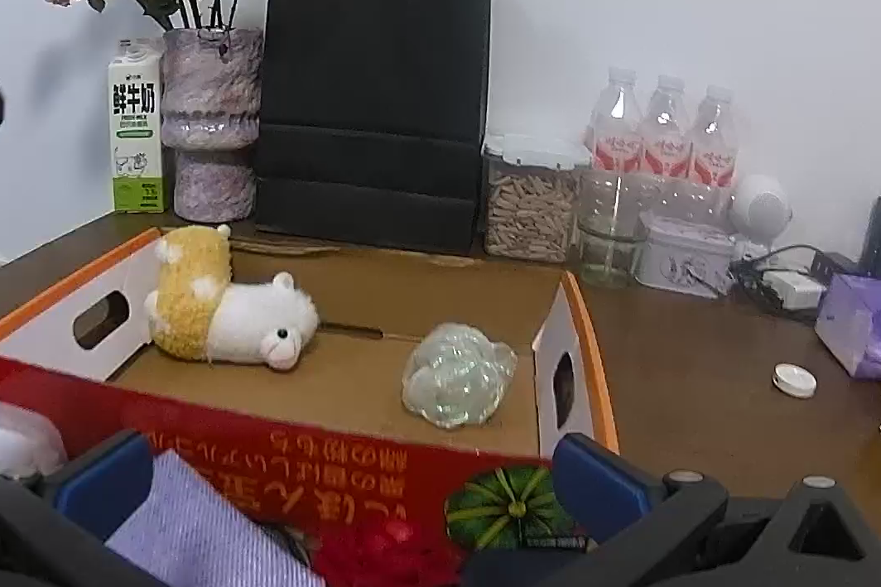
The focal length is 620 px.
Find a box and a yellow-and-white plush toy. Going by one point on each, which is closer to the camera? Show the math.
Box: pixel (135, 75), depth: about 72.4 cm
Yellow-and-white plush toy: pixel (204, 319), depth: about 40.9 cm
Depths: 40.9 < 72.4
Closer: yellow-and-white plush toy
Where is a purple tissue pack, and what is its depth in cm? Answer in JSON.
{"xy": [871, 322], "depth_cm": 41.1}
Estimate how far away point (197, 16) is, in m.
0.651
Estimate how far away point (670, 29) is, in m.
0.622
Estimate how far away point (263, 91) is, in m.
0.677
